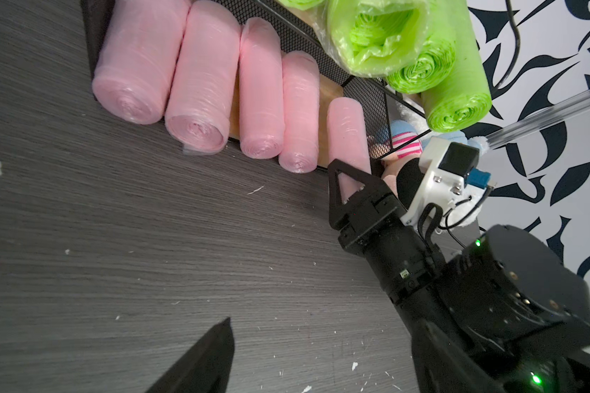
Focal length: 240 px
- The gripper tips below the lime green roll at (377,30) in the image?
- Yes.
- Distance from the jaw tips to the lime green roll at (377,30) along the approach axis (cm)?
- Looks like 13.4 centimetres.
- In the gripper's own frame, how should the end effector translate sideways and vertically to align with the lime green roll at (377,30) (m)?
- The gripper should go 0.040 metres to the right and 0.114 metres up.
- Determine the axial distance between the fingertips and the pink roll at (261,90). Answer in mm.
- 209 millimetres.
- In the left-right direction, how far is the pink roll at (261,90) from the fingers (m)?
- Estimate: 0.060 metres to the left.
